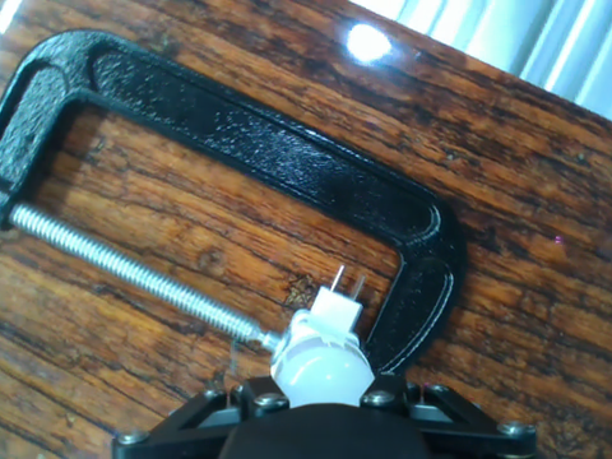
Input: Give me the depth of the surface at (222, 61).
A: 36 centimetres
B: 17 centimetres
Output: A
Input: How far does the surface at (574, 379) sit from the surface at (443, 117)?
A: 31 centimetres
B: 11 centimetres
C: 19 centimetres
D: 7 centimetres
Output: C
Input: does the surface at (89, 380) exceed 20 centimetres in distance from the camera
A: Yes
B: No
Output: A
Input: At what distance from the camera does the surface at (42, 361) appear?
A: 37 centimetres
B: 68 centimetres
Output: A
